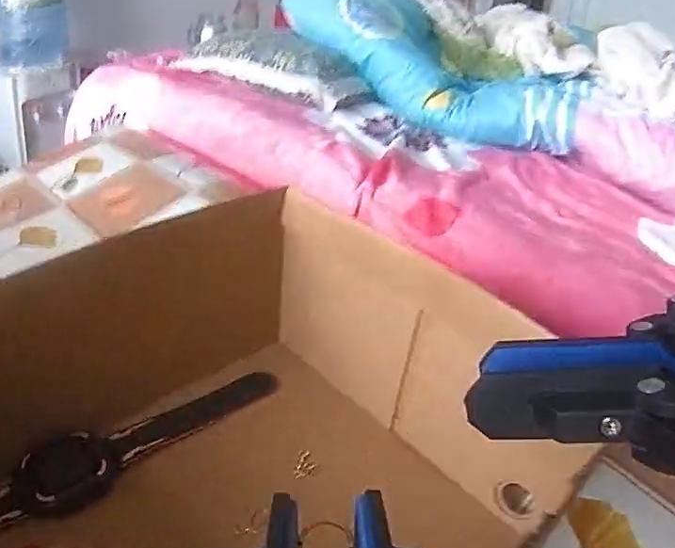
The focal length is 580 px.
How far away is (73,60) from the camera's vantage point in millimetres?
1839

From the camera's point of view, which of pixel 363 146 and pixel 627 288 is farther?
pixel 363 146

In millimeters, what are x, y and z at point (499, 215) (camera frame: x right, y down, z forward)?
(148, -57, 520)

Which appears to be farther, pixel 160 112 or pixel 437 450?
pixel 160 112

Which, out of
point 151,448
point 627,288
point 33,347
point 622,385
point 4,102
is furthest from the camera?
point 4,102

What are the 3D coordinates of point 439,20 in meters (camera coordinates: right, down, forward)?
(0.176, -0.447, 0.934)

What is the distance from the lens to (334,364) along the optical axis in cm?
35.2

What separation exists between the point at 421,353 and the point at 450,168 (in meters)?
0.356

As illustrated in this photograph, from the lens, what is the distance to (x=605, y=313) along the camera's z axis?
1.350ft

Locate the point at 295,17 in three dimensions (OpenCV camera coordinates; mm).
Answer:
(-62, -409, 854)

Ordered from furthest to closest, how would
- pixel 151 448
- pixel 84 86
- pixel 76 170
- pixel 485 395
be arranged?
pixel 84 86, pixel 76 170, pixel 151 448, pixel 485 395

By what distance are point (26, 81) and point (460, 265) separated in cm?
165.1

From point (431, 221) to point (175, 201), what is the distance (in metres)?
0.232

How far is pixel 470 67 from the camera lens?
93.4 centimetres

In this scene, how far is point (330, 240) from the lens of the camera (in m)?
0.320

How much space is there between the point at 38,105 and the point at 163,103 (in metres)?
1.228

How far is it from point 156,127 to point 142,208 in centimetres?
23.8

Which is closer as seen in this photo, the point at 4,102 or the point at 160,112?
the point at 160,112

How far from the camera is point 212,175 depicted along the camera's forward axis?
569 millimetres

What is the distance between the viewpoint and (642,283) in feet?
1.451

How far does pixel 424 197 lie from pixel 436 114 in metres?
0.269

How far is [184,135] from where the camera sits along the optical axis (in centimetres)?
68.0

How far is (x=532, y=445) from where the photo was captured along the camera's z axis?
25.9 cm
